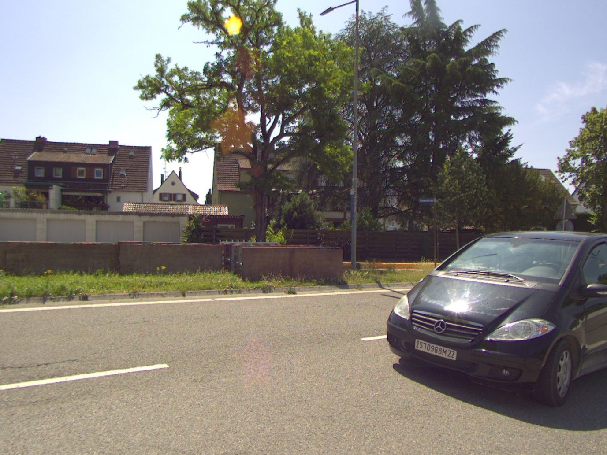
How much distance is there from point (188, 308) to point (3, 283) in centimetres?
374

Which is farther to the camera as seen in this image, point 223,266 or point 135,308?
point 223,266

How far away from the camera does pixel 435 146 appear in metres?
31.7

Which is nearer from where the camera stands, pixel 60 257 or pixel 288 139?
pixel 60 257

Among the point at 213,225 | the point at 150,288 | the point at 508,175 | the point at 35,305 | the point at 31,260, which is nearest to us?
the point at 35,305

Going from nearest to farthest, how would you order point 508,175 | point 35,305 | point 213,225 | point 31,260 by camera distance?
point 35,305 → point 31,260 → point 213,225 → point 508,175

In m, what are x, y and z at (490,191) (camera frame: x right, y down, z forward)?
(12.73, -2.38, 31.26)

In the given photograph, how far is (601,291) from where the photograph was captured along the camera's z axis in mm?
4430

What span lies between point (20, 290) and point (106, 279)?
5.18ft

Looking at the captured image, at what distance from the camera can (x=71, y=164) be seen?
44.6 m

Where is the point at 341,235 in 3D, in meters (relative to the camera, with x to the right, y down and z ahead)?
(2.29, 0.48, 26.89)

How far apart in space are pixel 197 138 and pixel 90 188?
1163 inches

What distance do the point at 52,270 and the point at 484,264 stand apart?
33.4ft

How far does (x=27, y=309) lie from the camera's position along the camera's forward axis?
6755mm

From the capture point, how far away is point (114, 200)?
4547cm

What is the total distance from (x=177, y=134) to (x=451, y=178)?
15051mm

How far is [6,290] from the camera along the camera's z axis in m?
7.65

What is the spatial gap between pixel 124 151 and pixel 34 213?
24566mm

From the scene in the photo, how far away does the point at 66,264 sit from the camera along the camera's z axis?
11085mm

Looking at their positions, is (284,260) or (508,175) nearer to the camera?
(284,260)

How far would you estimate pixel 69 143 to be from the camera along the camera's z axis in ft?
156

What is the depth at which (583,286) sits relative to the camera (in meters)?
4.53

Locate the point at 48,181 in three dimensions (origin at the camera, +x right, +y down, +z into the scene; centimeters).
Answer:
(-2689, -468, 4341)
